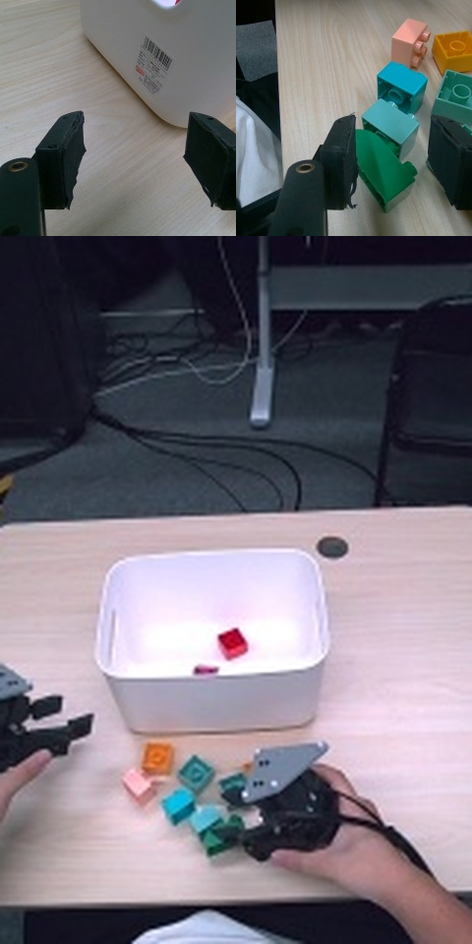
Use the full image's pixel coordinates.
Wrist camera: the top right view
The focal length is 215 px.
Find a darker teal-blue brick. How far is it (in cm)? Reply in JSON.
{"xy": [402, 84], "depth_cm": 14.7}
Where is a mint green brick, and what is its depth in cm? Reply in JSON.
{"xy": [461, 96], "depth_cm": 16.2}
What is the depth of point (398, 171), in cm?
11.3
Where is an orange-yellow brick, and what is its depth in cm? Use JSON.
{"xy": [457, 50], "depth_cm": 17.9}
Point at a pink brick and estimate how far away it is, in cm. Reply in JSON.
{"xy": [408, 41], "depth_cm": 17.3}
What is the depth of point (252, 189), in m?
0.149
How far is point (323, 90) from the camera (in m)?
0.187
